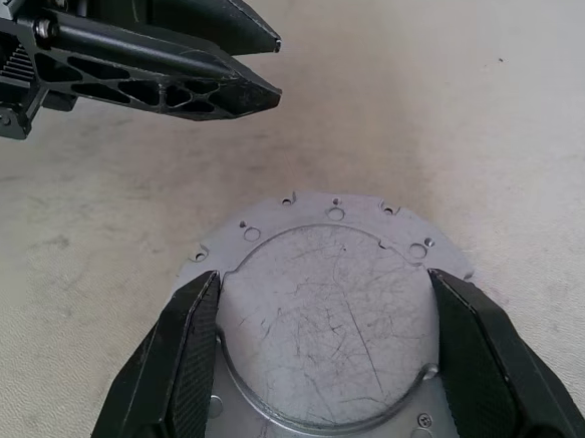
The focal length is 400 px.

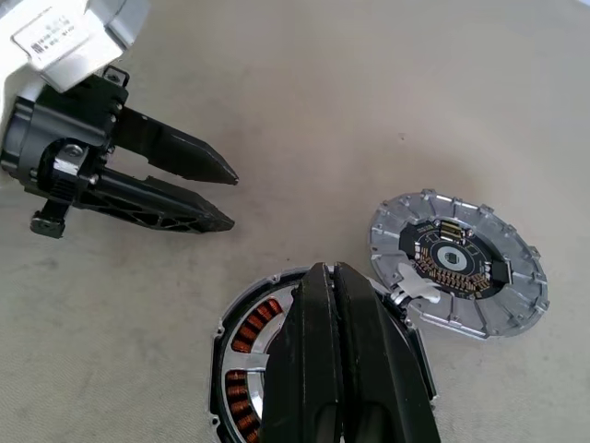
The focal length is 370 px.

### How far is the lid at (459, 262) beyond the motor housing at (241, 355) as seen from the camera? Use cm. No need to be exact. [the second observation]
4 centimetres

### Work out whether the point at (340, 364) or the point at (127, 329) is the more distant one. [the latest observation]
The point at (127, 329)

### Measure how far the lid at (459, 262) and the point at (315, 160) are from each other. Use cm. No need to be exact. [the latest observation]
12 centimetres

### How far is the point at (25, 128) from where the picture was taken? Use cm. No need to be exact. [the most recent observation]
14 centimetres

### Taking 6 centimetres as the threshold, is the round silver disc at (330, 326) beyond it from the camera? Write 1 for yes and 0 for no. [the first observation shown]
1

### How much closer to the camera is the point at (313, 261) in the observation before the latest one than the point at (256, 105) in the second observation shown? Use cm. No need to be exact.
18 centimetres

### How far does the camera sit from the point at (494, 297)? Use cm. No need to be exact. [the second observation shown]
17 centimetres

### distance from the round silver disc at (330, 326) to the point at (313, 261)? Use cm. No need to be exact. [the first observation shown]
2 centimetres

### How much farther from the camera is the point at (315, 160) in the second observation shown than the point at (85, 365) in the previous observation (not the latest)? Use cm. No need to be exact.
13 centimetres

